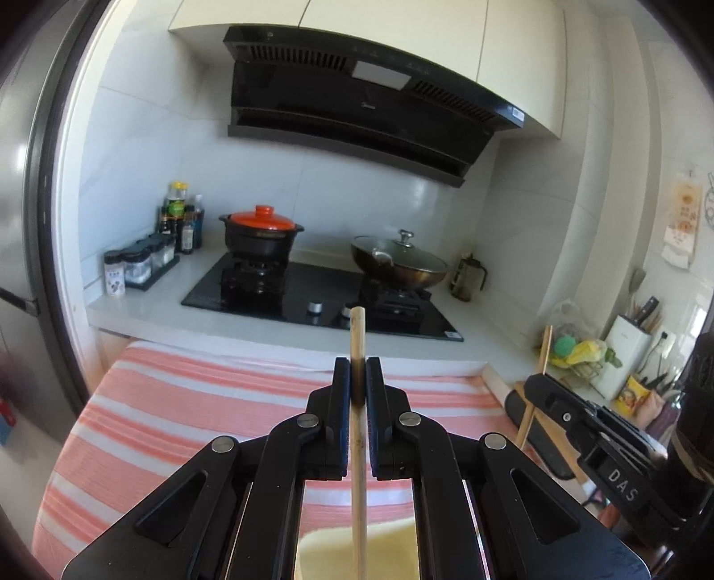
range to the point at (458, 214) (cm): 109.3
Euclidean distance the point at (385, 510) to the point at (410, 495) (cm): 5.1
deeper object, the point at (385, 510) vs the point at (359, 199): point at (359, 199)
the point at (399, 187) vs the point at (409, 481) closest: point at (409, 481)
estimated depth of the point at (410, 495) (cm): 33.4
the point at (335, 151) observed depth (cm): 85.4
